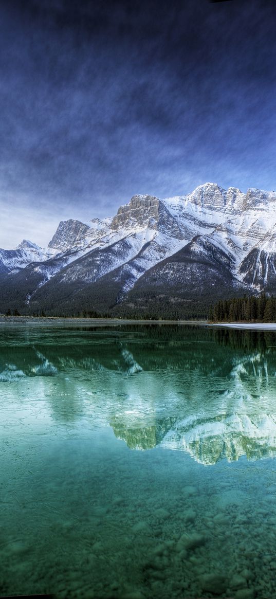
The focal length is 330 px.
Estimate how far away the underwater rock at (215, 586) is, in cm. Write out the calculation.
Edge pixels: (200, 583), (227, 583)
Actual size ~ 35.4 cm
Size in pixels = 227 - 200 = 27 px
Depth = focal length * actual size / size in pixels = 330 * 35.4 / 27 = 432.7 cm
